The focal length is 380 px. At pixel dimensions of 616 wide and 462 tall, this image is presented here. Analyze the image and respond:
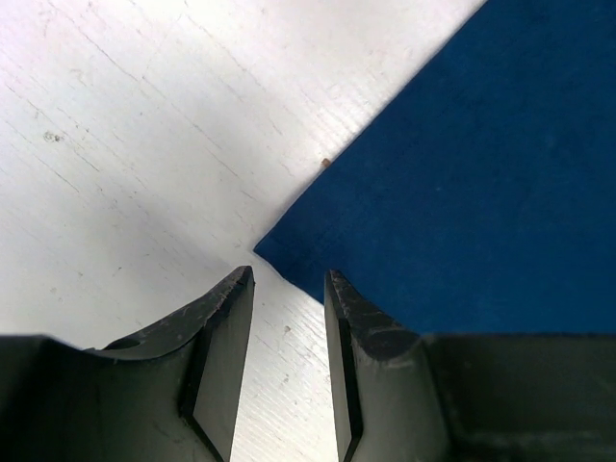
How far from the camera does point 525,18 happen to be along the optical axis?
0.15 metres

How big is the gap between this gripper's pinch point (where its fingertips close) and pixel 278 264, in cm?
2.5

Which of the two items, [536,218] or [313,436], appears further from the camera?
[313,436]

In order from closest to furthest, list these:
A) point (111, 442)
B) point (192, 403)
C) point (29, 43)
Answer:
point (111, 442), point (192, 403), point (29, 43)

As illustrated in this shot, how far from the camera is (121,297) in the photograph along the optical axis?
0.18m

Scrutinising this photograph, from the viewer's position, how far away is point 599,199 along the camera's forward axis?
16.9cm

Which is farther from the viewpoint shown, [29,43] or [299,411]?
[299,411]

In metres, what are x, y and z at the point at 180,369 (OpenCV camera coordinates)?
(-0.022, 0.024, 0.067)

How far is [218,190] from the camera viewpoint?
167mm

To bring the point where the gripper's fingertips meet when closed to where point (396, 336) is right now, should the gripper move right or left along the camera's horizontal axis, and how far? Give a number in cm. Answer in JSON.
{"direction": "right", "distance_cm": 2.6}

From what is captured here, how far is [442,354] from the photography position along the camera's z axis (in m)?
0.04

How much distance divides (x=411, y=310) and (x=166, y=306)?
116mm

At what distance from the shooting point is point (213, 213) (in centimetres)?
16.9

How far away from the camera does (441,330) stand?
0.18m

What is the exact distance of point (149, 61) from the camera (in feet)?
0.51

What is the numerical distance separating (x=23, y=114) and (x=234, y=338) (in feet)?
0.44

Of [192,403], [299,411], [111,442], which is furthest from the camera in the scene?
[299,411]

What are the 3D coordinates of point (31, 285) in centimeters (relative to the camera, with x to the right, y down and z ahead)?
(-12.7, 2.4, 17.6)

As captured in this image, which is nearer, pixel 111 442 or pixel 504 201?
pixel 111 442

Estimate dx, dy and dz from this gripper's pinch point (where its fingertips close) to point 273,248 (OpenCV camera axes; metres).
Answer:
(-0.007, -0.010, 0.023)

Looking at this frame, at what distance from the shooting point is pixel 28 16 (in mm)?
151

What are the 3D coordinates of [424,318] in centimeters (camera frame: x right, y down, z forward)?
(6.0, 4.0, 18.1)

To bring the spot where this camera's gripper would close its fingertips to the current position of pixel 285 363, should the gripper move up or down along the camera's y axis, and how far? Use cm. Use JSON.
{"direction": "down", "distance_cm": 4.7}

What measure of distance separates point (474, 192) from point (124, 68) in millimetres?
160

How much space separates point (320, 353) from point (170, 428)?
0.12 metres

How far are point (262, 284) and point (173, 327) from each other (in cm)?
9.1
